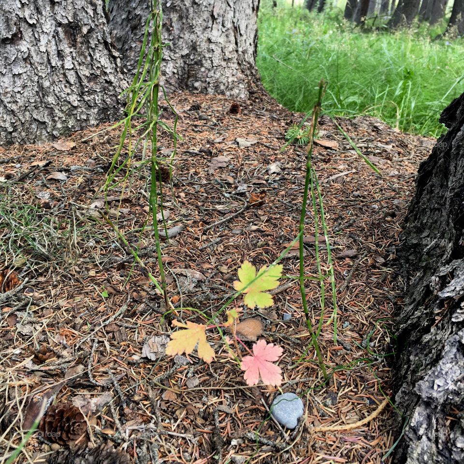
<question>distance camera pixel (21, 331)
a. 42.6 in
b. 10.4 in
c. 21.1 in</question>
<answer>c</answer>
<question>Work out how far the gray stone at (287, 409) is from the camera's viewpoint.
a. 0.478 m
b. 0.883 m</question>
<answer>a</answer>
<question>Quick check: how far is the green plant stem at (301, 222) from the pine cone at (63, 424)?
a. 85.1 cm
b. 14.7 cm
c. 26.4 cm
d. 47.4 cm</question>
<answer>c</answer>
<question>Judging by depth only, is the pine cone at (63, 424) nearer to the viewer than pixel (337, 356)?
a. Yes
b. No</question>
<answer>a</answer>
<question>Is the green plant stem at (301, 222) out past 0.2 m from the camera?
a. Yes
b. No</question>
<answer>a</answer>
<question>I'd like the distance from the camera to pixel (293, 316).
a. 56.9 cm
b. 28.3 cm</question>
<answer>a</answer>
